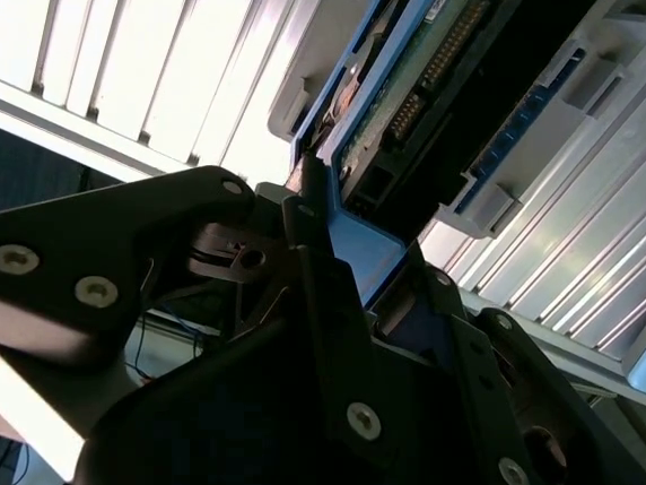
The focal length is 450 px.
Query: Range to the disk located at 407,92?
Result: 12.9 cm
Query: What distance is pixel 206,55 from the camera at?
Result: 30.9 cm
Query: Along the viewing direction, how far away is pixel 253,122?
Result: 33.5 cm
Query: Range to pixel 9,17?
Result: 29.2 cm
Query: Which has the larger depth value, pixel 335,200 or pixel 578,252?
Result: pixel 578,252
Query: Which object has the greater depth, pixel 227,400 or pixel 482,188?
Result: pixel 482,188
